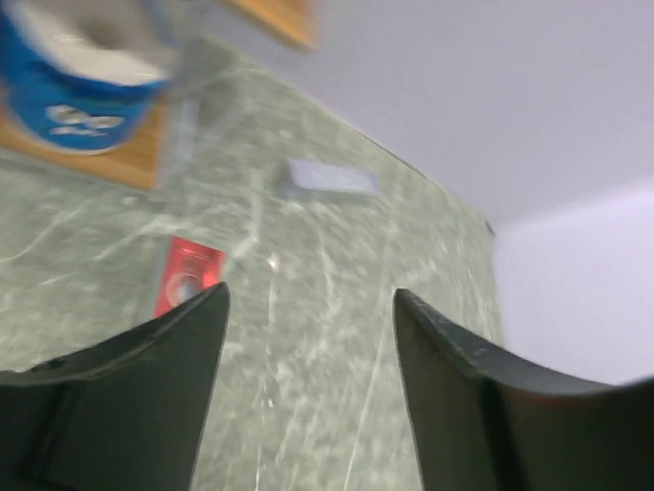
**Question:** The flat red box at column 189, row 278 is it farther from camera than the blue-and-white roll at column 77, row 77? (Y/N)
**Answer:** Y.

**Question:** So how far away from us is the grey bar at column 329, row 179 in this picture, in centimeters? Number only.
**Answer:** 54.2

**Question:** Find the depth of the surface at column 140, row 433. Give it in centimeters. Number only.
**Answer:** 8.2

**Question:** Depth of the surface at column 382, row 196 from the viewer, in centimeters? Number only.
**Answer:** 69.7

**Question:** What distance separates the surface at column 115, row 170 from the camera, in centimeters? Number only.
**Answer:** 37.9

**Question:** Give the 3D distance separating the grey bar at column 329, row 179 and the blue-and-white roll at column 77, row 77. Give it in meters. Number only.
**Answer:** 0.322

